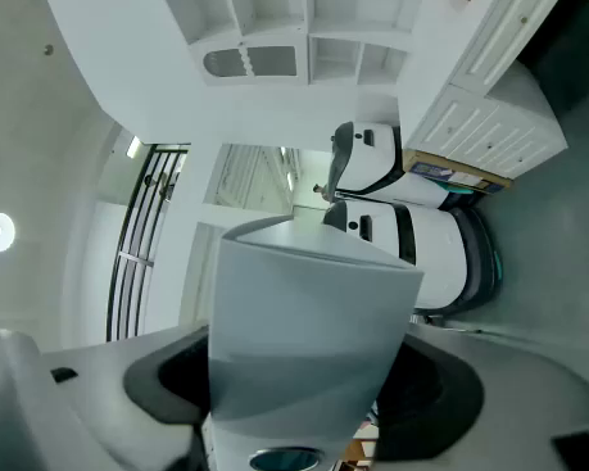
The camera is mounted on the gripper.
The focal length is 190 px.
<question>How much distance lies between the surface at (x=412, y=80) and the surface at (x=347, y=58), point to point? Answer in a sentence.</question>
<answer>The distance is about 18.4 in.</answer>
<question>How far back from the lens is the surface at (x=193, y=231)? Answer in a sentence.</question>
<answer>The surface at (x=193, y=231) sits about 81.4 in away.</answer>
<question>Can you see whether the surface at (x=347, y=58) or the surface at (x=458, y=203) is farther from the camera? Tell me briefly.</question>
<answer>Farther: the surface at (x=458, y=203)</answer>
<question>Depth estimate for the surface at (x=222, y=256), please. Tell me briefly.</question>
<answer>Roughly 2.7 in from the viewpoint.</answer>
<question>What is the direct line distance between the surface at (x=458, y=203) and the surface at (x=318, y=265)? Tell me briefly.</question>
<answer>~58.6 in</answer>
